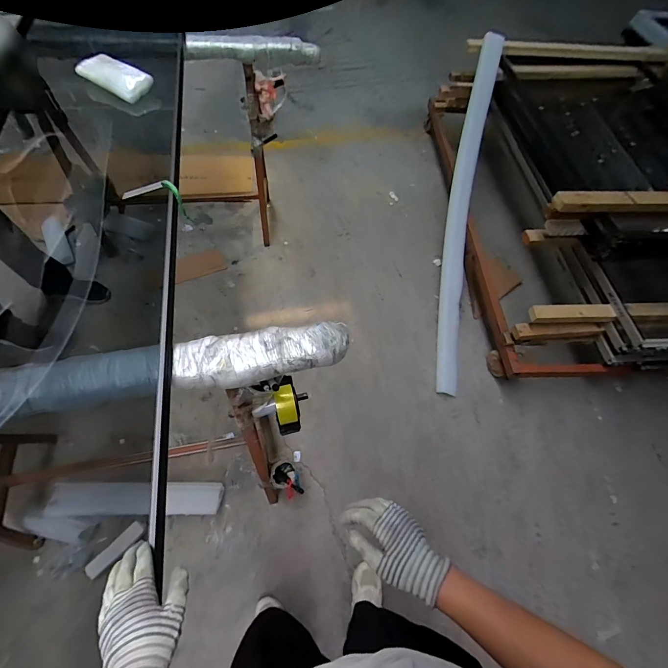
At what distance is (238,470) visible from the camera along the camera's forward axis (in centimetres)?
132.2

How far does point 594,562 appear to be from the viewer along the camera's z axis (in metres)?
1.285

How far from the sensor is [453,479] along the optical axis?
1.356 metres

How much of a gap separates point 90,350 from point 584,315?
79.76 inches

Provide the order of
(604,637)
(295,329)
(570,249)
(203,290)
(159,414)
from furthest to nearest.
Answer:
1. (203,290)
2. (570,249)
3. (604,637)
4. (295,329)
5. (159,414)

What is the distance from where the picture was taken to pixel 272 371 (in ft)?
2.150

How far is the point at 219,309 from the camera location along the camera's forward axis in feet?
5.532

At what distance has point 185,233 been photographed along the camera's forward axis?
6.141 feet

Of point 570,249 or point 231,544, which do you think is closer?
point 231,544

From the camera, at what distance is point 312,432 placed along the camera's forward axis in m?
1.404

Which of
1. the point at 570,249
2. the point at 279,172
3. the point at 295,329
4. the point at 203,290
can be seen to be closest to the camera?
the point at 295,329

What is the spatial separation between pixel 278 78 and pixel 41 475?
163.7 cm

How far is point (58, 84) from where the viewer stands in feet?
4.449

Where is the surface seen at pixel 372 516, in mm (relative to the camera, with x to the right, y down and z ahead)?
(50, 237, 451)

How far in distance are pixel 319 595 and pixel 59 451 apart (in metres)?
1.104

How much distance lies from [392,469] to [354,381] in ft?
1.267

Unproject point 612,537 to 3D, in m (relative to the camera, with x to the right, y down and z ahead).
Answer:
(1.069, 0.783, 1.337)

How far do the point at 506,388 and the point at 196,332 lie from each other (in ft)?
4.796

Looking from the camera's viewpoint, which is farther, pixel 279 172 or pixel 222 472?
pixel 279 172

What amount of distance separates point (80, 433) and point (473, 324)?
1.729 meters

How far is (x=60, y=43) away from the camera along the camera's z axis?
1.166 meters

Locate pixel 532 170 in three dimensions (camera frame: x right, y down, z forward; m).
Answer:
(0.963, -0.796, 1.692)

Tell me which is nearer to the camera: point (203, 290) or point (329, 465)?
point (329, 465)
